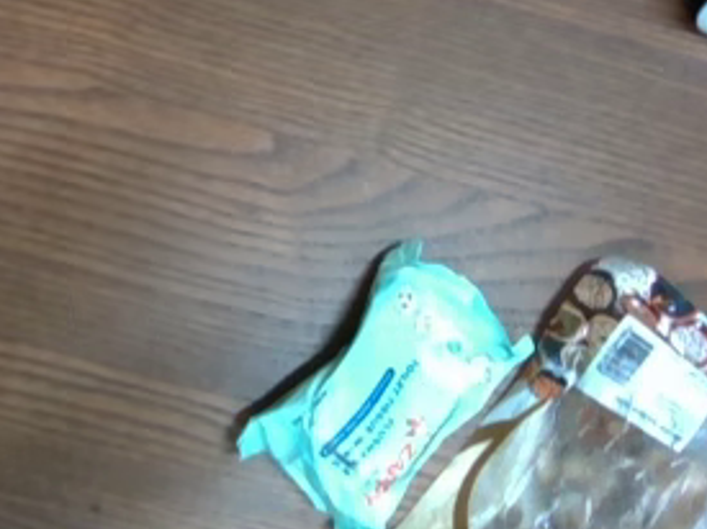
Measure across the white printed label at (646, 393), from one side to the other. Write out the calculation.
Actual size ≈ 3.6 cm
Edge pixels: (627, 421), (675, 354)
Apparent size = sqrt((675 - 627)^2 + (421 - 354)^2) = 82 px
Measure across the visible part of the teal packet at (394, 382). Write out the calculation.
Actual size ≈ 11.7 cm
Edge pixels: (304, 492), (475, 286)
Apparent size = sqrt((475 - 304)^2 + (492 - 286)^2) = 268 px
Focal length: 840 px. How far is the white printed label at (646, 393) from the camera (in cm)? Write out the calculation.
Distance from the camera = focal length * actual size / apparent size = 840 * 3.6 / 82 = 36.9 cm
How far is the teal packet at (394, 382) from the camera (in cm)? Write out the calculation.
Distance from the camera = focal length * actual size / apparent size = 840 * 11.7 / 268 = 36.7 cm
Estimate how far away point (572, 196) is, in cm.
39.4
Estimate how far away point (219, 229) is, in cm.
38.3
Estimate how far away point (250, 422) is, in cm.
36.6
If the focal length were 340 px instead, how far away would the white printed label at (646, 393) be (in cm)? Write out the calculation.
Distance from the camera = focal length * actual size / apparent size = 340 * 3.6 / 82 = 14.9 cm
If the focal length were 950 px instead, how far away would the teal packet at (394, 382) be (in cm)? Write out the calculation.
Distance from the camera = focal length * actual size / apparent size = 950 * 11.7 / 268 = 41.5 cm
